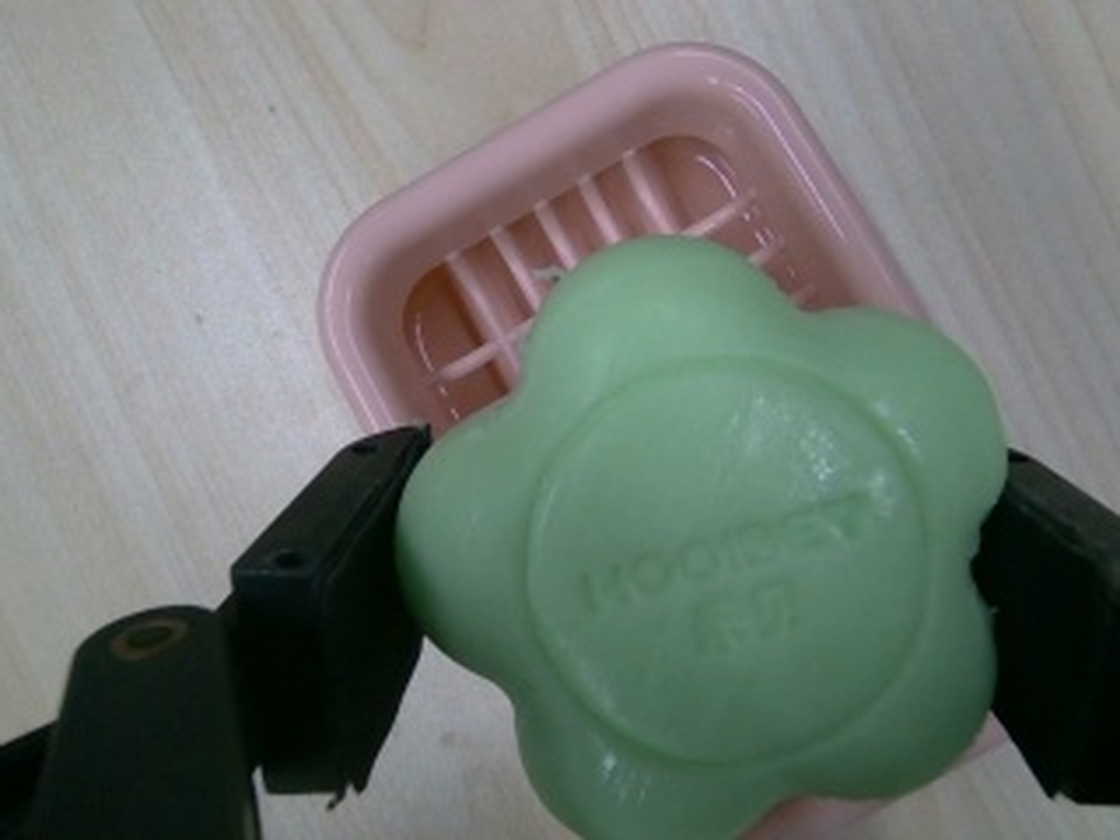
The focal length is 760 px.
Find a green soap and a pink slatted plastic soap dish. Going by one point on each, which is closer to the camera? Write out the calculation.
Green soap: pixel (687, 533), depth ≈ 6.9 cm
Pink slatted plastic soap dish: pixel (677, 148), depth ≈ 12.9 cm
Comparison: 6.9 < 12.9
Closer: green soap
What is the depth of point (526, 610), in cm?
7.1
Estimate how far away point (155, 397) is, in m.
0.155
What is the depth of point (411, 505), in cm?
7.7
